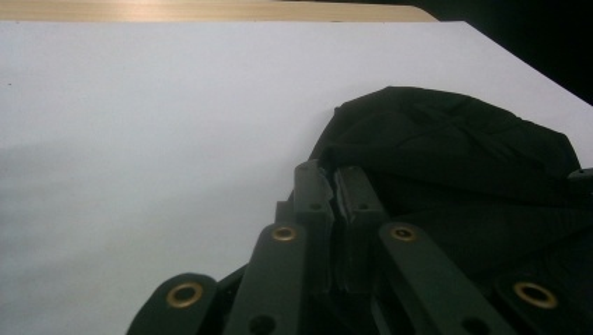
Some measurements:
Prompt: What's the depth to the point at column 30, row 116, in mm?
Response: 181 mm.

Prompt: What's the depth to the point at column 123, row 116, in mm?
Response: 199 mm.

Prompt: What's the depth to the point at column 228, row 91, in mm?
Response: 243 mm.

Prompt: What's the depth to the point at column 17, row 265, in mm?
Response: 131 mm.

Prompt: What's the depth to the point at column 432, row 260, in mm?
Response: 63 mm.

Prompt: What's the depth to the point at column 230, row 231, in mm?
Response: 166 mm.

